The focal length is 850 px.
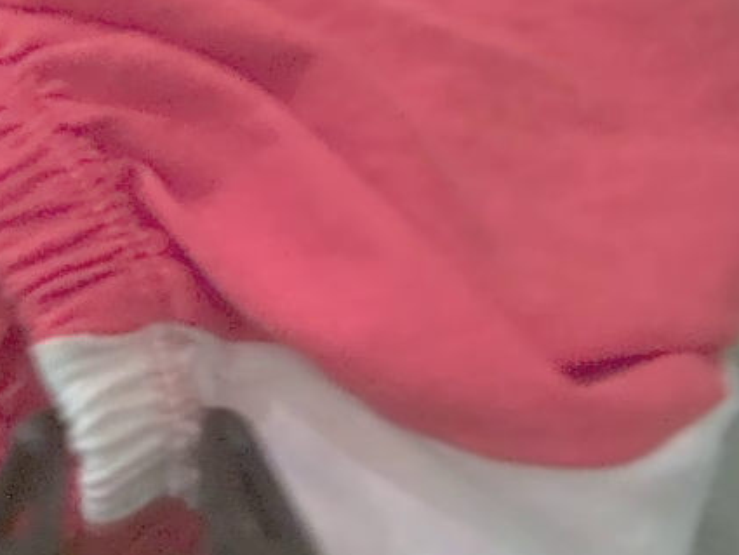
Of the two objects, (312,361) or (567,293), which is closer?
(312,361)

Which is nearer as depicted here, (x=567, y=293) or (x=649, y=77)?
(x=567, y=293)

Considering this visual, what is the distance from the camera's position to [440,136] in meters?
0.14

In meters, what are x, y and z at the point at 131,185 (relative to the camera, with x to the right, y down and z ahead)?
(-0.028, -0.011, 0.100)

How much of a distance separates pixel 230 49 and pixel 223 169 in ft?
0.06

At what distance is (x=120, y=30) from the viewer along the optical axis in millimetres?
108

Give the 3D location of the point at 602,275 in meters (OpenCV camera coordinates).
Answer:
(0.031, 0.000, 0.129)

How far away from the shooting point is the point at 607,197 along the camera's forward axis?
14.3cm

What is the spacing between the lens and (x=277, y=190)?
0.10m

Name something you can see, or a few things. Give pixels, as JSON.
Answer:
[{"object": "white gathered band", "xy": [129, 420]}]

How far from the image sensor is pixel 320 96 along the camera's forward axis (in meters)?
0.12

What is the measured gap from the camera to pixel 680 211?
0.15 m

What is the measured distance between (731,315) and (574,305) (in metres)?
0.03

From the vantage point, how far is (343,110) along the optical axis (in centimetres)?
11.8

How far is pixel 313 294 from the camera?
0.10 metres

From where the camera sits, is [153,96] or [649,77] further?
[649,77]

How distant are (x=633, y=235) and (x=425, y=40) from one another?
0.04m
